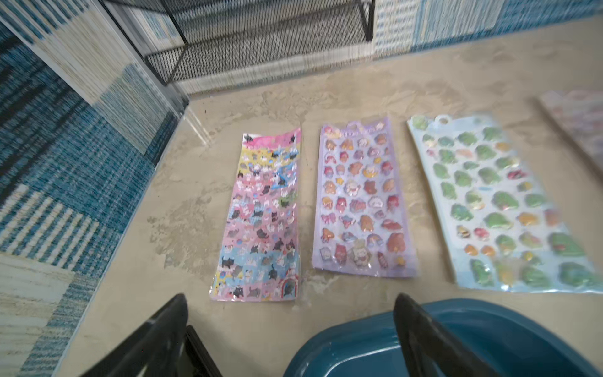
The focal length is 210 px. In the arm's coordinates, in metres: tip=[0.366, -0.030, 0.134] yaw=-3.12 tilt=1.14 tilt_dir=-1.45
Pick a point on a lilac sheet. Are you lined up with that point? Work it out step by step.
Lilac sheet: pixel (362, 202)
Going straight down, the gripper lands at: (321, 328)
Offset right in the picture ~ 0.057 m
Offset up in the picture ~ 0.111 m
Picture right, in the arm's axes = (cos(yaw), sin(yaw)) = (cos(-3.12), sin(-3.12)) = (-1.000, -0.022)
Picture up, in the arm's axes = (-sin(yaw), cos(yaw)) = (0.022, -1.000)
Move = offset right * picture right + offset up * picture up = 0.057 * (-1.000, -0.022) + 0.111 * (0.022, -1.000) = (-0.055, -0.112) m
Target = tip + move = (0.366, -0.030) + (-0.055, -0.112) = (0.311, -0.142) m
Distance to move = sqrt((-0.055)**2 + (-0.112)**2) = 0.125 m
Lined up (within 0.02 m)? 0.125 >= 0.02, so no
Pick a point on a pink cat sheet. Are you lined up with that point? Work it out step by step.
Pink cat sheet: pixel (261, 212)
Going straight down, the gripper lands at: (321, 328)
Offset right in the picture ~ -0.063 m
Offset up in the picture ~ 0.113 m
Picture right, in the arm's axes = (cos(yaw), sin(yaw)) = (cos(-3.12), sin(-3.12)) = (-1.000, -0.022)
Picture up, in the arm's axes = (-sin(yaw), cos(yaw)) = (0.022, -1.000)
Move = offset right * picture right + offset up * picture up = -0.063 * (-1.000, -0.022) + 0.113 * (0.022, -1.000) = (0.065, -0.112) m
Target = tip + move = (0.366, -0.030) + (0.065, -0.112) = (0.431, -0.142) m
Distance to move = sqrt(0.065**2 + (-0.112)**2) = 0.129 m
Lined up (within 0.02 m)? 0.129 >= 0.02, so no
